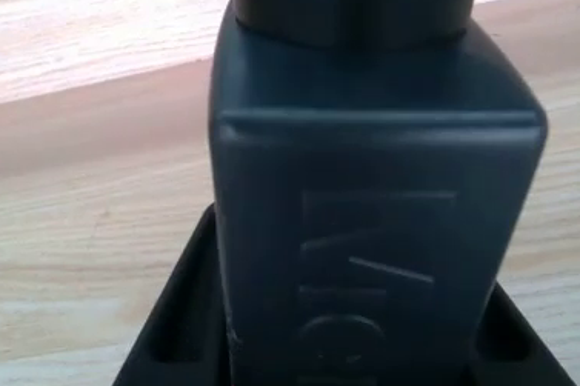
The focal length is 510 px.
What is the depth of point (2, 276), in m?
0.238
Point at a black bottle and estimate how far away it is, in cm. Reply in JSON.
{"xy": [377, 123], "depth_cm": 5.1}
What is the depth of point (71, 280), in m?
0.225
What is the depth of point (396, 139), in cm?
5.1
